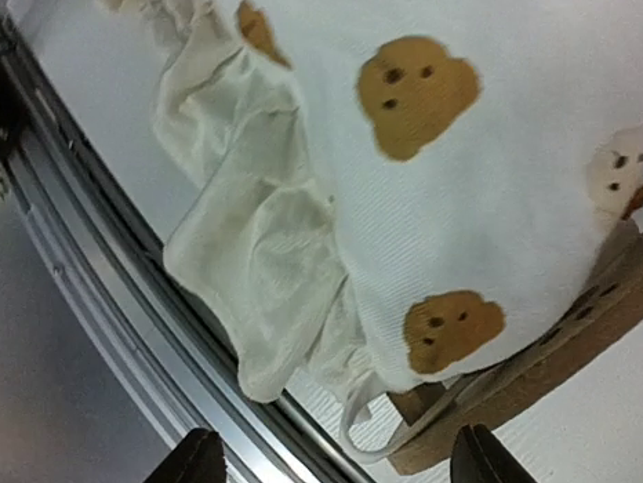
**Straight-line distance, gripper fingertips to the ruffle @ (x=240, y=210) in m? Round it.**
0.14

